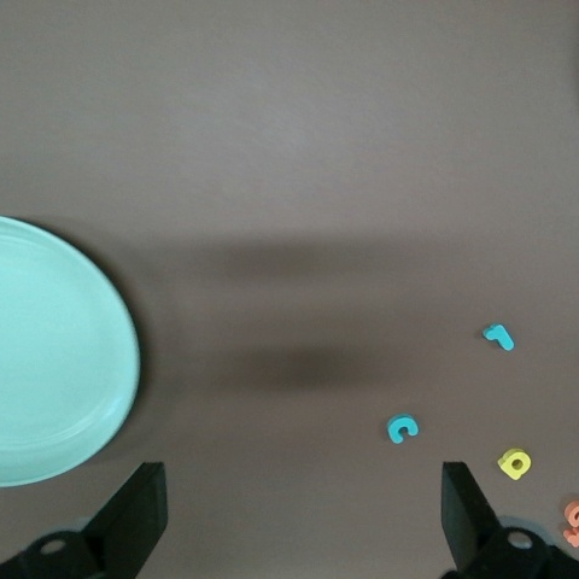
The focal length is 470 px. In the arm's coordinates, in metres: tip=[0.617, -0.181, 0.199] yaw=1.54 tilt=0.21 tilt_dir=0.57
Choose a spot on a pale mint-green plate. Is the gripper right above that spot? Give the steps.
Pale mint-green plate: at (42, 352)
Going straight down, the gripper lands at: (287, 307)
Gap right in the image ≈ -0.180 m
Gap up in the image ≈ -0.022 m
Image right, in the arm's axes = (cos(yaw), sin(yaw)) = (cos(1.54), sin(1.54)) = (0.031, 1.000)
Image up, in the arm's axes = (-sin(yaw), cos(yaw)) = (-1.000, 0.031)
Move = gap right * image right + gap up * image up = -0.180 * (0.031, 1.000) + (-0.022) * (-1.000, 0.031) = (0.016, -0.181) m
New position = tip + move = (0.617, -0.181) + (0.016, -0.181) = (0.633, -0.362) m
Length of the move = sqrt(0.016^2 + (-0.181)^2) = 0.182 m
Lined up (within 0.02 m)? 0.182 >= 0.02, so no
